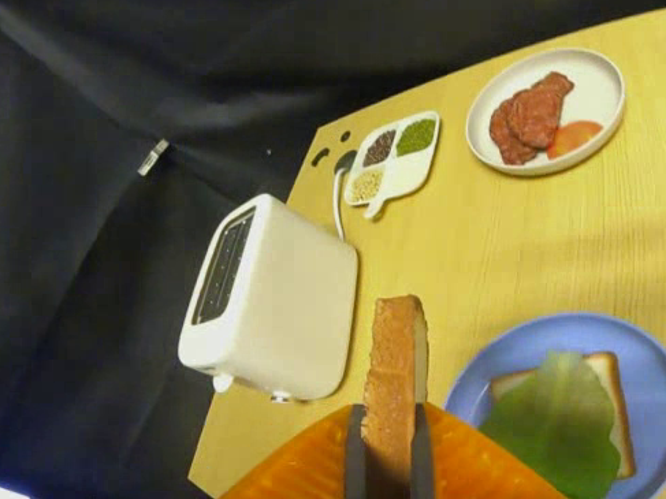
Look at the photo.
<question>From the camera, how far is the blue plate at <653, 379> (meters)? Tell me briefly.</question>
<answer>0.249 metres from the camera.</answer>
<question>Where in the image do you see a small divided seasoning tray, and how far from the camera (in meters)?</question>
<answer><393, 160>, 0.624 metres</answer>
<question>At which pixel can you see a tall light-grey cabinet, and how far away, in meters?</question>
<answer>I can't find the tall light-grey cabinet in this picture.</answer>
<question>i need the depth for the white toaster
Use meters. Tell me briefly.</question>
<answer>Roughly 0.452 metres.</answer>
